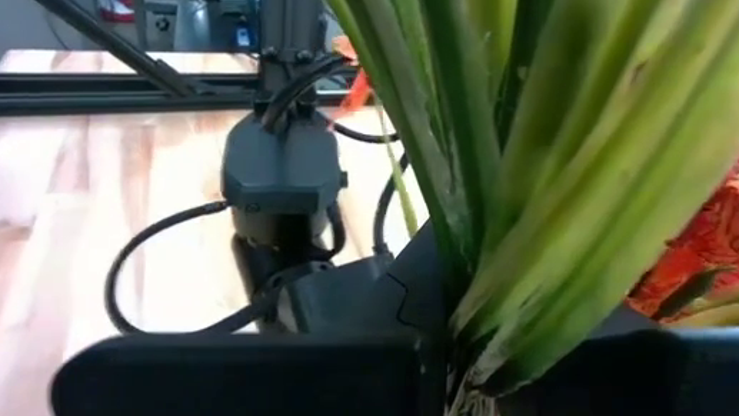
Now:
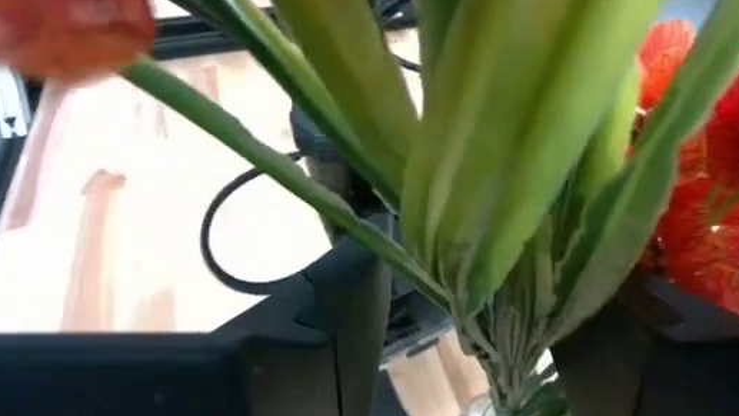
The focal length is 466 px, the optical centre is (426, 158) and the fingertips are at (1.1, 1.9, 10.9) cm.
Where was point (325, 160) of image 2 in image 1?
[250, 211]
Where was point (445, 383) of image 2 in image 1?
out of view
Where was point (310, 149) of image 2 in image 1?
[236, 199]
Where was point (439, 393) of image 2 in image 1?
out of view
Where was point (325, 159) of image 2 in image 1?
[250, 209]
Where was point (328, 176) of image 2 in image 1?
[252, 227]
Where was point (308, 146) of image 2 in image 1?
[234, 196]
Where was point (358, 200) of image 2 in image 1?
[284, 254]
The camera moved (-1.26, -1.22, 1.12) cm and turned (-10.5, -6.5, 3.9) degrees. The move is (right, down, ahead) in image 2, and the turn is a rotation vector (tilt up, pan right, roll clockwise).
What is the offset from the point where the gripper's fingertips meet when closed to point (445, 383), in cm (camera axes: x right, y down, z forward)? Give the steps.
Same point in image 1: out of view, so can't triangulate
Depth by eye ≈ 32.8 cm
Right of the camera ≈ 1.3 cm
Down from the camera ≈ 16.0 cm
From the fingertips = (right, down, depth) − fingertips = (1.3, 16.0, 32.8) − (1.1, 1.9, 10.9) = (0.2, 14.1, 21.9) cm
If I closed now, would that point be between the fingertips? no
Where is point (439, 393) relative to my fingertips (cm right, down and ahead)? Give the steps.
Same point in image 1: out of view, so can't triangulate
Depth by eye ≈ 32.3 cm
Right of the camera ≈ 0.9 cm
Down from the camera ≈ 16.5 cm
From the fingertips = (right, down, depth) − fingertips = (0.9, 16.5, 32.3) − (1.1, 1.9, 10.9) = (-0.2, 14.6, 21.4) cm
If I closed now, would that point be between the fingertips? no
